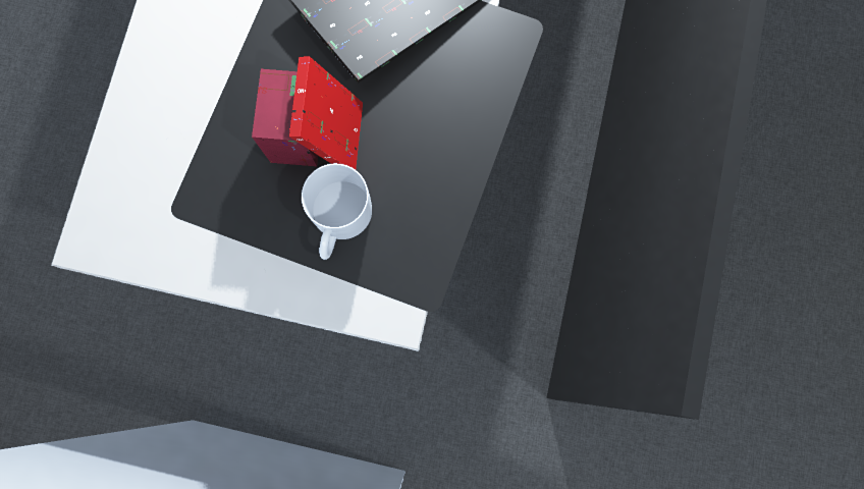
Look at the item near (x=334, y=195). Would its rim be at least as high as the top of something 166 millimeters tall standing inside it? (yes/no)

No

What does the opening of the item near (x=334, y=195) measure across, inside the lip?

81 millimeters

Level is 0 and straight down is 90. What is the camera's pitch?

80 degrees

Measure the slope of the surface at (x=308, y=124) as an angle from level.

70 degrees

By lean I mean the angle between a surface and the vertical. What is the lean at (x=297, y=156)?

0 degrees

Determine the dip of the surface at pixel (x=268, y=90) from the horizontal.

0 degrees

